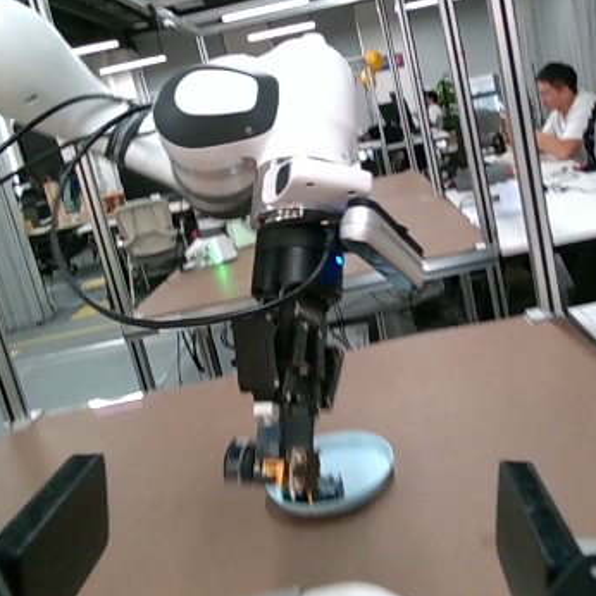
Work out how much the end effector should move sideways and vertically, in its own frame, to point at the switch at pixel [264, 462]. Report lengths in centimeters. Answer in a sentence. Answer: To line the gripper up with the switch at pixel [264, 462] in its own frame, it should move 5.8 cm left and 17.4 cm down.
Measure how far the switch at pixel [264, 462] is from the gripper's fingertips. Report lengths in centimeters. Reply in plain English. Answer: Straight-line range from the fingertips to the switch at pixel [264, 462]: 41.0 cm.
